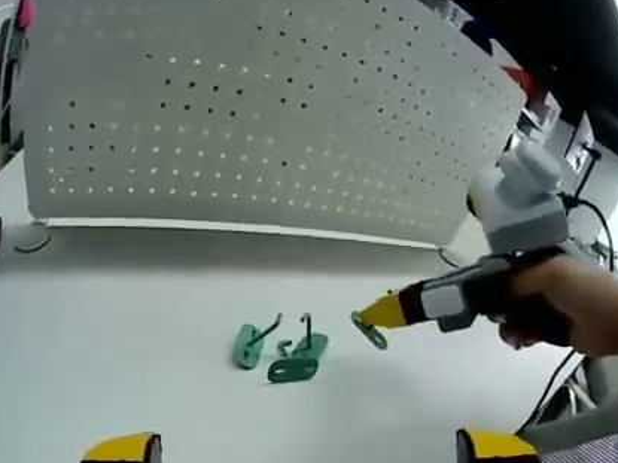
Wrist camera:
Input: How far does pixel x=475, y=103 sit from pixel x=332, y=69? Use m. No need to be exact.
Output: ~0.25m
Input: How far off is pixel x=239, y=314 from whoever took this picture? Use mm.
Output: ~292mm
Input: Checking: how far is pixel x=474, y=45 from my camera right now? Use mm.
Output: ~364mm
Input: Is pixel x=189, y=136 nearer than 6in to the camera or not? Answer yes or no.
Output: no
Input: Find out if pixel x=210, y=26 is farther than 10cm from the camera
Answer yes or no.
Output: yes
